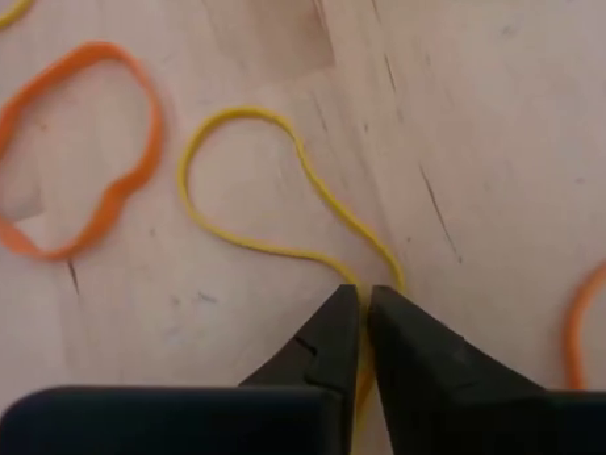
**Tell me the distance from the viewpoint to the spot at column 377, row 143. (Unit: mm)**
~115 mm

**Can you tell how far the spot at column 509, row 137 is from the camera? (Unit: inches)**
~4.4 in

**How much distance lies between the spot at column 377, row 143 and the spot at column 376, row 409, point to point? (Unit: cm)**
~6.8 cm

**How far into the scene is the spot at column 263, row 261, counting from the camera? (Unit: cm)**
~11.2 cm

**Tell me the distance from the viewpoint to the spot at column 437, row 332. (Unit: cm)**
~7.7 cm

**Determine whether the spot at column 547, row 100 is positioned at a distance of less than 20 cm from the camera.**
yes

